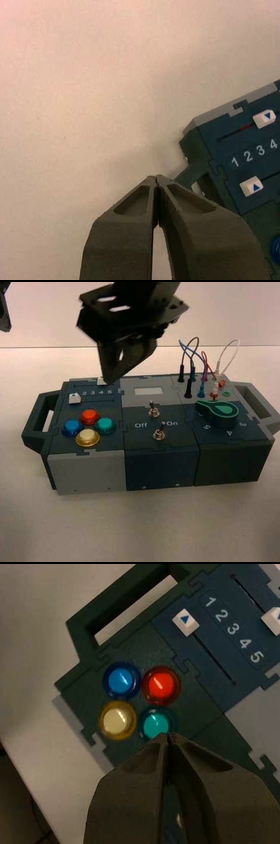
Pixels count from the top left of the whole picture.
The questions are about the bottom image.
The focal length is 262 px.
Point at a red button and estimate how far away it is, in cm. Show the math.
Position in the image: (162, 686)
Edges: (141, 685), (180, 685)
Span in the image = 180 - 141 = 39 px
Actual span ≈ 3.2 cm
Distance = focal length × actual span / span in the image = 262 × 3.2 / 39 = 21.5 cm
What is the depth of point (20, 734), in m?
0.322
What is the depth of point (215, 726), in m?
0.216
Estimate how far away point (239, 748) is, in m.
0.214
